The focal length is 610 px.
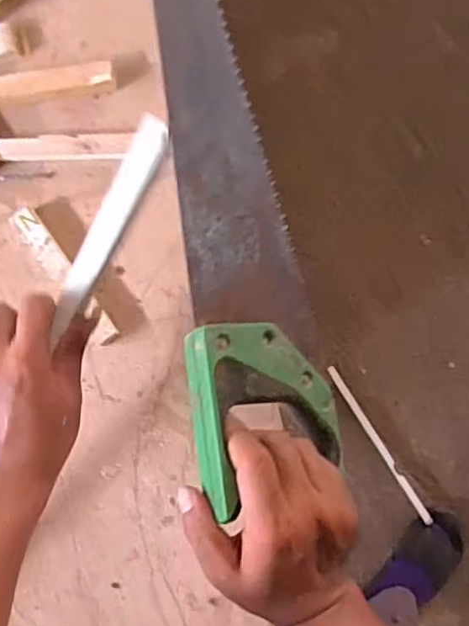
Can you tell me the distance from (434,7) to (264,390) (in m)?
1.131

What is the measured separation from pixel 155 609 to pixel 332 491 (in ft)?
0.805

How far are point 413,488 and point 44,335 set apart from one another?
0.986 metres

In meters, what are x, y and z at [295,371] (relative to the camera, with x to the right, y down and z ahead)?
(0.040, 0.042, 0.418)

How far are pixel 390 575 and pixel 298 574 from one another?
2.989 feet

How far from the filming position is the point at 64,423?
407mm

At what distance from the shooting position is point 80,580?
20.46 inches

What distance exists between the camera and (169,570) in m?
0.523

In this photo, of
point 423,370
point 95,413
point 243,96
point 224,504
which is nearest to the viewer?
point 224,504

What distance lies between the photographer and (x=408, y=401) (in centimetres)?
122.4

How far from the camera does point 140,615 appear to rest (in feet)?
1.698

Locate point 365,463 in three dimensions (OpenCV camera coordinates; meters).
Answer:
(0.257, 0.305, 1.213)

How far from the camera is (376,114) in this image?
132.8 cm

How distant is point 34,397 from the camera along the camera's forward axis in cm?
39.3

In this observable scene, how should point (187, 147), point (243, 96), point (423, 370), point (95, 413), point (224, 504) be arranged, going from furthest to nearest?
point (423, 370) > point (95, 413) > point (243, 96) > point (187, 147) > point (224, 504)

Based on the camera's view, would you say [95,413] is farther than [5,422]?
Yes

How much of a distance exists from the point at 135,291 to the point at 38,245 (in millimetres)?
96

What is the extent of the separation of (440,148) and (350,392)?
1.635ft

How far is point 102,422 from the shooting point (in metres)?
0.537

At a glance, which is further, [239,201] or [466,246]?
[466,246]

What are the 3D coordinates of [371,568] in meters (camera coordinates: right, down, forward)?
(0.269, 0.507, 1.171)

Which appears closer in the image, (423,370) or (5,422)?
(5,422)

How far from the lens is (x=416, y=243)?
127.7 cm
